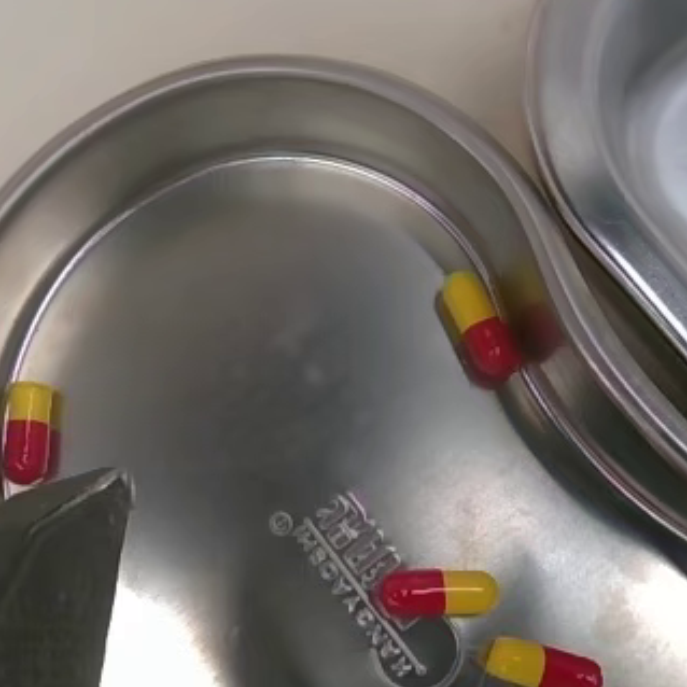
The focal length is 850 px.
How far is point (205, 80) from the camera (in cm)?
15.0
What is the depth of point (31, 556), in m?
0.071
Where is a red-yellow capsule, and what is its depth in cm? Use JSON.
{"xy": [408, 593], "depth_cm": 14.0}
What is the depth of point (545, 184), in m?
0.141
